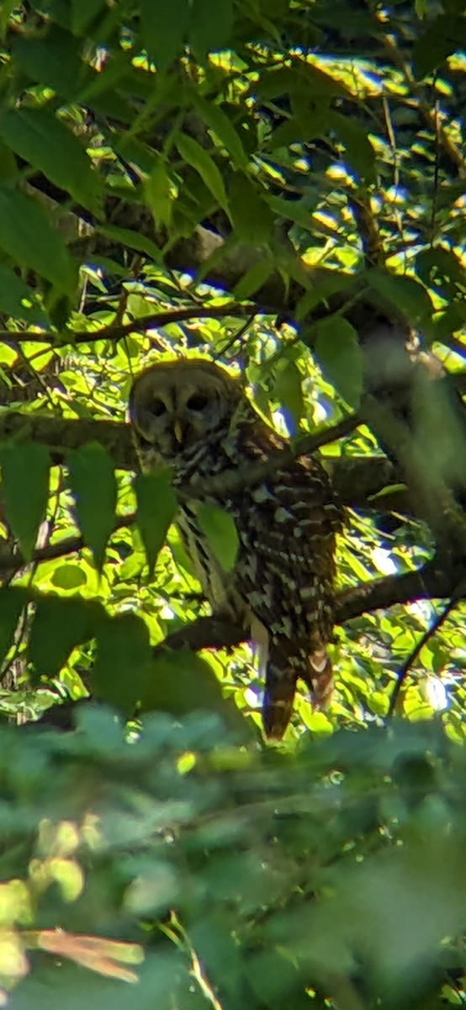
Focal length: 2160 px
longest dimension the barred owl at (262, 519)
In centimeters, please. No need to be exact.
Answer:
roughly 44 centimeters
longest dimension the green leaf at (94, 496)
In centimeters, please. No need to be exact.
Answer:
roughly 10 centimeters
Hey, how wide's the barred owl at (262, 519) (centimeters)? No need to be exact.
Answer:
roughly 18 centimeters
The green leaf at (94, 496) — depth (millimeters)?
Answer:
roughly 1634 millimeters
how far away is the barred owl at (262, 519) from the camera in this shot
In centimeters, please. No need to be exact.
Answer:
roughly 256 centimeters
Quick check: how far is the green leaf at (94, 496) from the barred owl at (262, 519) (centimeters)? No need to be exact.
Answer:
roughly 94 centimeters
